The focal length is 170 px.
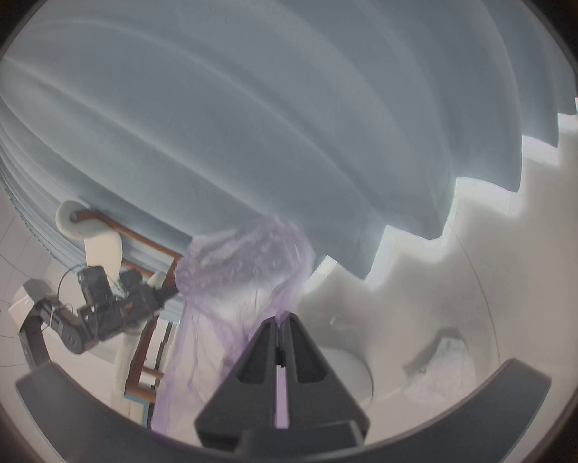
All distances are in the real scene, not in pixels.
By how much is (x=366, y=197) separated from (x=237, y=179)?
230 millimetres

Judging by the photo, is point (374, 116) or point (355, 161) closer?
point (374, 116)

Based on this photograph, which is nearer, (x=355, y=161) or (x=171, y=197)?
(x=355, y=161)

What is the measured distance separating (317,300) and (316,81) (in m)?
0.497

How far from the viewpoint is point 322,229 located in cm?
26.2

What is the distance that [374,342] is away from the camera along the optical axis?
28.6 centimetres

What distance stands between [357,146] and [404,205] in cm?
13.0

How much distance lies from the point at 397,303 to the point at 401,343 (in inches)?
3.16

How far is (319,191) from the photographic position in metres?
0.246

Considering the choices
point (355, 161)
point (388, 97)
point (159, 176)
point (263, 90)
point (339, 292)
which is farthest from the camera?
point (339, 292)

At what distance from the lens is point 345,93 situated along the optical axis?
0.123 meters

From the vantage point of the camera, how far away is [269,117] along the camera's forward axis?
19.7 centimetres

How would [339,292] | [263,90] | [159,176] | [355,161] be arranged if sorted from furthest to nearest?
[339,292]
[159,176]
[355,161]
[263,90]

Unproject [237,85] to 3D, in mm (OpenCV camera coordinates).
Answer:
(-65, -191, 169)

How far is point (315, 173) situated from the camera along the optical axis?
0.239 metres

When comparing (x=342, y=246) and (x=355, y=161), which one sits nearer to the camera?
(x=355, y=161)

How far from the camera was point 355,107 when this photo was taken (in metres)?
0.134

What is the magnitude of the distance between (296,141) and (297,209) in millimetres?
96

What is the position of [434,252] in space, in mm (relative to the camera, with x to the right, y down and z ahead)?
(300, 42, 276)

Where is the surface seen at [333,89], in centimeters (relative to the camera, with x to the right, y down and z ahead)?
(4.3, -13.3, 12.5)

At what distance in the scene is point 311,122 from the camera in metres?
0.191

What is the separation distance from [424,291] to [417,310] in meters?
0.039

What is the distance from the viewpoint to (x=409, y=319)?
10.15 inches
